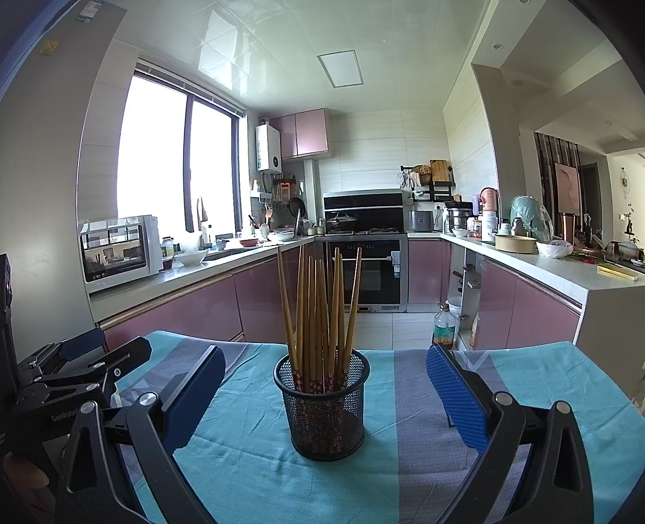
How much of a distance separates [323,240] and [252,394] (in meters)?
2.05

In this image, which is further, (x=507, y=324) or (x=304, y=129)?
(x=304, y=129)

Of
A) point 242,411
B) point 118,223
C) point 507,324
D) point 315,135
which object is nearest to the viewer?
point 242,411

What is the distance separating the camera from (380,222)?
243.8 centimetres

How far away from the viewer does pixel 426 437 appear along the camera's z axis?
0.20 metres

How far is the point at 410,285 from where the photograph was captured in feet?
7.12

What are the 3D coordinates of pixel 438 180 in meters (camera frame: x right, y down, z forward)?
(1.214, -1.043, 2.276)

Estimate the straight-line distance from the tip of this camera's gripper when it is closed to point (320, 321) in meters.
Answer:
0.11

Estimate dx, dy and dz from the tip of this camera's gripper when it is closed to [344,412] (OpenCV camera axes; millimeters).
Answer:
(15, 74, 53)

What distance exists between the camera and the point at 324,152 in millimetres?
2353

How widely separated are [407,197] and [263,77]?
1.84m

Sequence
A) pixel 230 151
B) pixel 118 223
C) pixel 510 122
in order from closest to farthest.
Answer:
pixel 118 223
pixel 510 122
pixel 230 151

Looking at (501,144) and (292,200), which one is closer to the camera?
(501,144)

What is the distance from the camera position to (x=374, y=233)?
217.5 cm

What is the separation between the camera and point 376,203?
8.013 ft

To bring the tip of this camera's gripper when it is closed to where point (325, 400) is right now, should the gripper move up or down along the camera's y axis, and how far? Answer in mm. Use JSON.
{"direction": "down", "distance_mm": 55}

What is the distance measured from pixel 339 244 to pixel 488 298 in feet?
4.82

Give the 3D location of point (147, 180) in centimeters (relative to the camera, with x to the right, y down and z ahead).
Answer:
(-107.3, -59.6, 113.4)

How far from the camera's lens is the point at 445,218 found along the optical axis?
6.542 feet

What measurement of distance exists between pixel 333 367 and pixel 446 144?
286.3 centimetres

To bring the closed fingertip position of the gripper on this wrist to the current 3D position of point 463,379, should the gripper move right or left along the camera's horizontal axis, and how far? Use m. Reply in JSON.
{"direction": "right", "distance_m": 0.049}

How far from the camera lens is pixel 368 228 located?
2.46 m

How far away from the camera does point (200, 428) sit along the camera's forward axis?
0.22 metres

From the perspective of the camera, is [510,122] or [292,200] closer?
[510,122]

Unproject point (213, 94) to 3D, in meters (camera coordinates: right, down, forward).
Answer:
(-0.918, -1.529, 1.476)

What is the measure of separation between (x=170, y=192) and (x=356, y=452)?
1.74 metres

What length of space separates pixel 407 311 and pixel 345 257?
776mm
